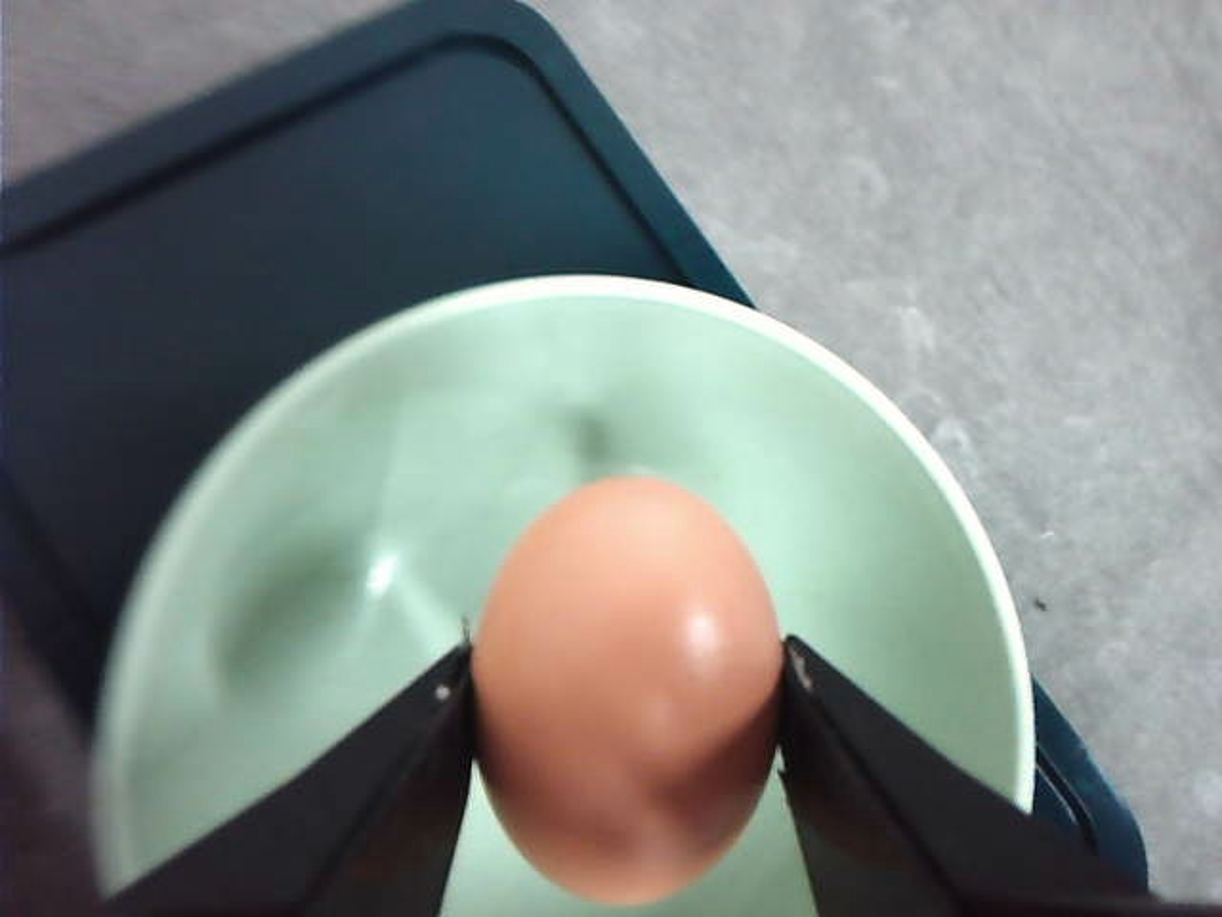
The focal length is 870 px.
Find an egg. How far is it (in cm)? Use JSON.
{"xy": [625, 658], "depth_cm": 10.5}
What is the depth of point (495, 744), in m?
0.11
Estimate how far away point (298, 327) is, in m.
0.19
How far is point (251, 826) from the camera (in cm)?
8.0
